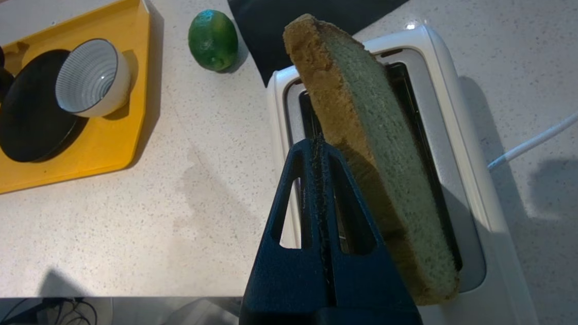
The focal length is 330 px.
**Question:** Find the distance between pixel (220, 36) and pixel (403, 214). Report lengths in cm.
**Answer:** I get 36.8 cm.

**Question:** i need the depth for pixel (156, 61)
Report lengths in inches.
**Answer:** The camera is 20.4 in from pixel (156, 61).

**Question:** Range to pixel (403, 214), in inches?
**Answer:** Depth: 5.4 in.

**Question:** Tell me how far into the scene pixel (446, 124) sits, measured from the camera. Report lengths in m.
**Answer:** Estimated at 0.196 m.

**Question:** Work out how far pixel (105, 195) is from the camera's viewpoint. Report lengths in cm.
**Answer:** Pixel (105, 195) sits about 48.2 cm away.

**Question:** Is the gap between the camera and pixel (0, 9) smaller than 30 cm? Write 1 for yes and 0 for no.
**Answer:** 0

